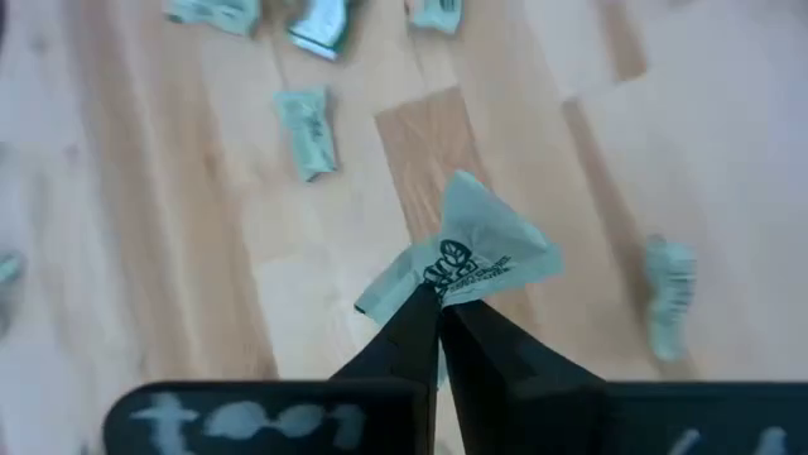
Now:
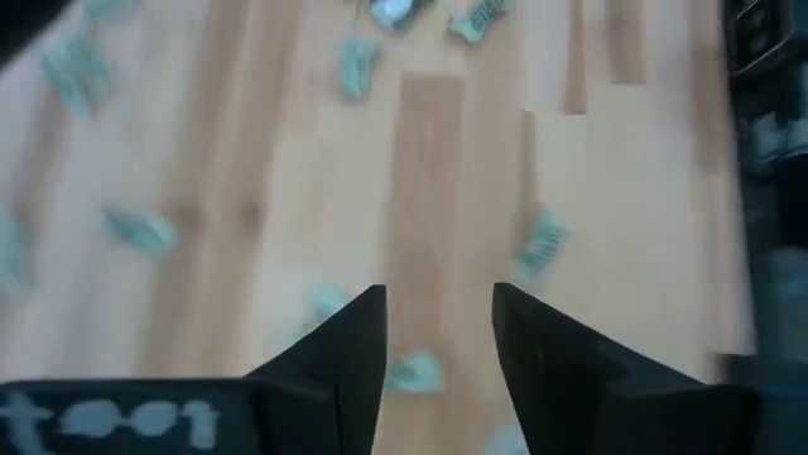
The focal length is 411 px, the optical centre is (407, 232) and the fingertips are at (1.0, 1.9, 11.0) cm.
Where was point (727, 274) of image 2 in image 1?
out of view
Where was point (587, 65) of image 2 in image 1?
[628, 5]
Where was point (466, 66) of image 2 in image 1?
[454, 68]
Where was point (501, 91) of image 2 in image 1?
[515, 85]
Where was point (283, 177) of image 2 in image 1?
[275, 310]
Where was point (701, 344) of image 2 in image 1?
out of view
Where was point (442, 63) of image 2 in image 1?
[420, 77]
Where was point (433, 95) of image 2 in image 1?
[428, 126]
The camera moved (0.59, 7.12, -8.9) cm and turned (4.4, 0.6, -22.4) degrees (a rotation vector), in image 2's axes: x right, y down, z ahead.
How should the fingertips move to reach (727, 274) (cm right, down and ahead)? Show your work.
Match in image 1: out of view, so can't triangulate
Depth by eye ≈ 26.1 cm
Right of the camera ≈ 20.7 cm
Down from the camera ≈ 2.7 cm
From the fingertips = (right, down, depth) − fingertips = (20.7, 2.7, 26.1) − (1.0, 1.9, 11.0) = (19.7, 0.8, 15.1) cm
Would the fingertips close on that exact spot? no
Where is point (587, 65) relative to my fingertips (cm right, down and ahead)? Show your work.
Match in image 1: (628, 5)
Lens distortion: small
Without the rotation = (628, 5) rotated by (-4.4, -0.6, 22.4) degrees = (677, 140)
Parallax in x = 677 − 587 = 90 px
Pixels from centre = 677 − 407 = 270 px
Depth = (focal length × move right − pixels from centre × move ahead) / parallax = (411 × 0.59 − 270 × (-8.9)) / 90 = (242.49 − (-2403)) / 90 = 2645.49 / 90 = 29.4 cm
Right of the camera ≈ 13.0 cm
Down from the camera ≈ -12.1 cm
From the fingertips = (right, down, depth) − fingertips = (13.0, -12.1, 29.4) − (1.0, 1.9, 11.0) = (12.0, -14.0, 18.4) cm
Would the fingertips close on that exact spot? no
